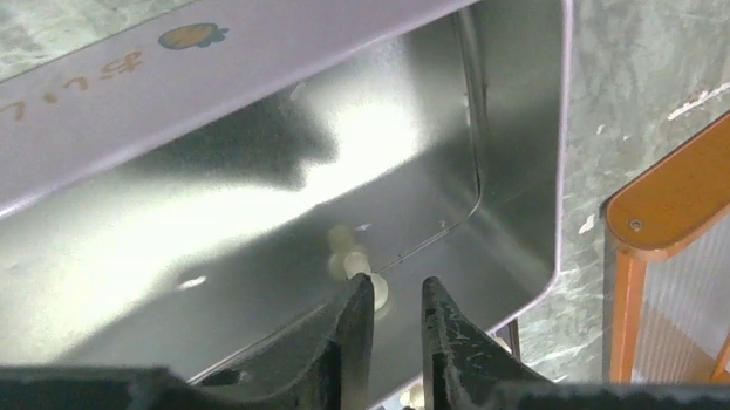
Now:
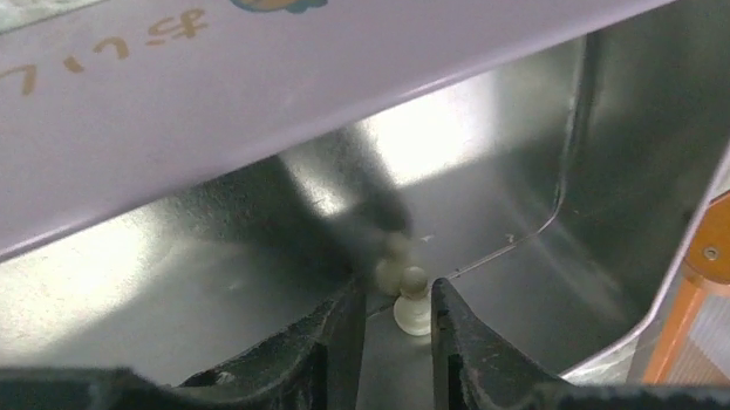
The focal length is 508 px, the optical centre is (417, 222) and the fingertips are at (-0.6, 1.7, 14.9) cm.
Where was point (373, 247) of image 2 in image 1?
[325, 240]
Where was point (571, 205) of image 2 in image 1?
[490, 191]
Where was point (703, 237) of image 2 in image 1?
[626, 211]
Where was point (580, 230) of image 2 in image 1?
[501, 212]
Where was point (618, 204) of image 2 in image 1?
[531, 186]
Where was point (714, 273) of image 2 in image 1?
[640, 241]
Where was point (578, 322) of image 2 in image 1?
[507, 290]
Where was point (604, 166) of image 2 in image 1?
[507, 153]
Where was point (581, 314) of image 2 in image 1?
[506, 281]
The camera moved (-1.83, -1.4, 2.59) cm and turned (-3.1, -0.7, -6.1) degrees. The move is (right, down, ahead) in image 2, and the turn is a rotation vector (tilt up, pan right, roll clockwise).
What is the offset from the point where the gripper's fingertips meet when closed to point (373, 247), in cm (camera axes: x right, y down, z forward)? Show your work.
Same point in image 1: (325, 240)
Lens distortion: small
Corrected for the turn = (325, 240) rotated by (3.1, 0.7, 6.1) degrees = (331, 203)
Shift in y = 203 - 247 = -44 px
Pixels from centre = 203 - 222 = -19 px
Depth = (focal length × move down - pixels from centre × move ahead) / shift = (508 × (-1.4) - (-19) × 2.59) / (-44) = (-711.2 - (-49.21)) / (-44) = -661.99 / (-44) = 15.0 cm
Right of the camera = (x - centre x) × depth / focal length = (373 - 417) × 15.0 / 508 = -1.3 cm
Down from the camera = (y - centre y) × depth / focal length = (247 - 222) × 15.0 / 508 = 0.7 cm
From the fingertips = (right, down, depth) - fingertips = (-1.3, 0.7, 15.0) - (-0.6, 1.7, 14.9) = (-0.7, -1.0, 0.1) cm
If I closed now, would that point be between the fingertips? maybe
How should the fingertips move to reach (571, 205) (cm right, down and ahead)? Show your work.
Same point in image 1: (490, 191)
Lens distortion: small
Corrected for the turn = (490, 191) rotated by (3.1, 0.7, 6.1) degrees = (501, 172)
Shift in x = 501 - 571 = -70 px
Pixels from centre = 501 - 417 = 84 px
Depth = (focal length × move right - pixels from centre × move ahead) / shift = (508 × (-1.83) - 84 × 2.59) / (-70) = (-929.64 - 217.56) / (-70) = -1147.2 / (-70) = 16.4 cm
Right of the camera = (x - centre x) × depth / focal length = (571 - 417) × 16.4 / 508 = 5.0 cm
Down from the camera = (y - centre y) × depth / focal length = (205 - 222) × 16.4 / 508 = -0.5 cm
From the fingertips = (right, down, depth) - fingertips = (5.0, -0.5, 16.4) - (-0.6, 1.7, 14.9) = (5.6, -2.2, 1.5) cm
If I closed now, would that point be between the fingertips? no
